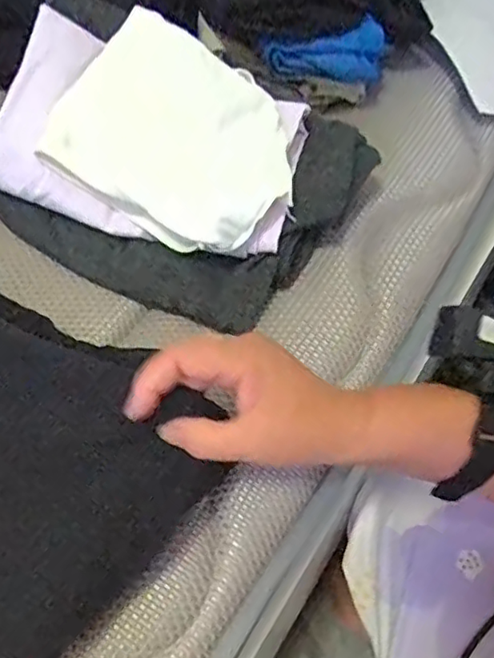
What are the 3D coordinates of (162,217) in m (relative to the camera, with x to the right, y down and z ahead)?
(-0.058, -0.071, 0.458)

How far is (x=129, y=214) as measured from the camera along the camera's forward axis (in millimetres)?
480

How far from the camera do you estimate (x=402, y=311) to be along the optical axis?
510 mm

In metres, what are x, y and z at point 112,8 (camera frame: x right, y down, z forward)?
(-0.101, -0.234, 0.535)

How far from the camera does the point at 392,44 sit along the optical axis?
61.3 cm

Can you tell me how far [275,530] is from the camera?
38.8 cm

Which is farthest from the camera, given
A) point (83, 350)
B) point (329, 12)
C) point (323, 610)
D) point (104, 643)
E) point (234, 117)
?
point (323, 610)

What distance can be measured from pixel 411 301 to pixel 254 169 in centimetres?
16.4

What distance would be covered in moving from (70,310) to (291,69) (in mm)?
282

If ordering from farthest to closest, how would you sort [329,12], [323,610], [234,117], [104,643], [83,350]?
[323,610] → [329,12] → [234,117] → [83,350] → [104,643]

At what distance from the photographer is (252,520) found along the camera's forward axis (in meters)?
0.39

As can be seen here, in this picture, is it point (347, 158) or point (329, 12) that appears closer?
point (347, 158)

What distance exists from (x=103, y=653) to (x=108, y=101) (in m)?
0.37

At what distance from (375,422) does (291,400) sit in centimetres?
5.2

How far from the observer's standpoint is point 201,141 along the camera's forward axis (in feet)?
1.54

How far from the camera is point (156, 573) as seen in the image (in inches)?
13.98

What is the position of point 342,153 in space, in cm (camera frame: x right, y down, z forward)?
(7.3, -12.7, 50.8)

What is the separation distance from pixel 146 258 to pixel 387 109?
0.917ft

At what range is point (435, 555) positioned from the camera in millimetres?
446

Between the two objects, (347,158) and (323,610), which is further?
(323,610)

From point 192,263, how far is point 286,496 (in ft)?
0.60

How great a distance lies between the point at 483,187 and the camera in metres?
0.62

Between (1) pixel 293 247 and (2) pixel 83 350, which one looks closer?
(2) pixel 83 350
